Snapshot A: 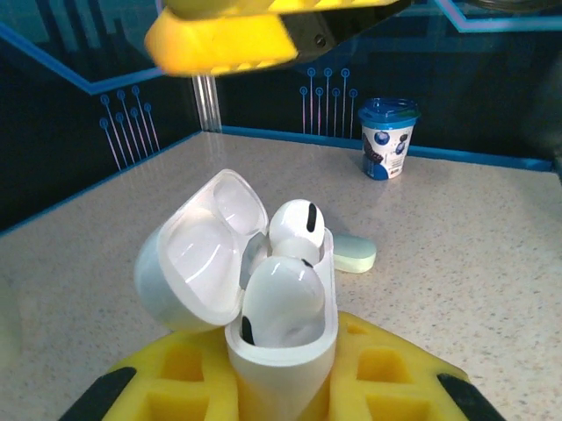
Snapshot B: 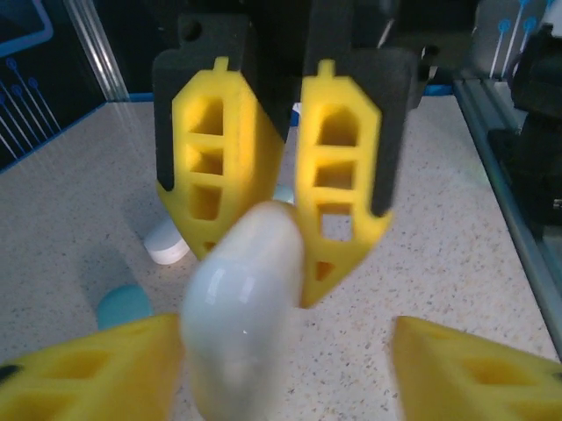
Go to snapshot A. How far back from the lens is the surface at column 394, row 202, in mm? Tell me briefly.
Looks like 490 mm.

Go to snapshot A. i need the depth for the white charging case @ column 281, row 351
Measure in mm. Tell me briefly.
The white charging case @ column 281, row 351 sits about 58 mm away.

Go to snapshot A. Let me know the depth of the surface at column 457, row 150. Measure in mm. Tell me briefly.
I'd say 654 mm.

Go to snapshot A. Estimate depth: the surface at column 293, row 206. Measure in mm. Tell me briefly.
It's roughly 90 mm from the lens.

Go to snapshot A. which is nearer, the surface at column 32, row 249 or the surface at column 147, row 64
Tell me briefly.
The surface at column 32, row 249 sits closer.

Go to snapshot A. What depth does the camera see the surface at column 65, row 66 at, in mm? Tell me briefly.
It's 551 mm away.

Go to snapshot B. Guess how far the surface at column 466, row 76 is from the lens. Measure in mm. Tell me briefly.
Approximately 615 mm.

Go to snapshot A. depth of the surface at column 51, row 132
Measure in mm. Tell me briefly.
549 mm from the camera.

